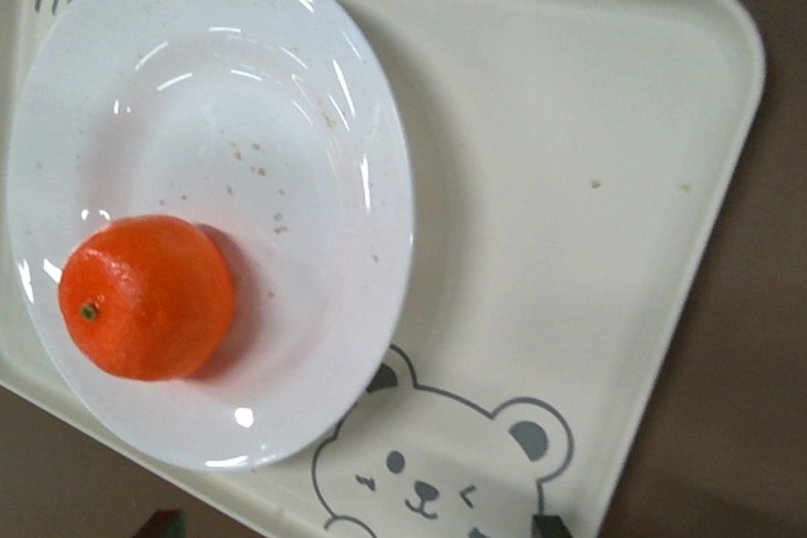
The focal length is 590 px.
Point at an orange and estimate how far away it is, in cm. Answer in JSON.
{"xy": [147, 296], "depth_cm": 23.7}
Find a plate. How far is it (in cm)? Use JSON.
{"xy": [205, 88], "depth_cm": 27.7}
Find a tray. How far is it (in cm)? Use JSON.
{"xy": [577, 100], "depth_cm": 21.5}
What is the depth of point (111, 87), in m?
0.287
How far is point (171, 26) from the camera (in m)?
0.272
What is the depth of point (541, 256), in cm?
22.7
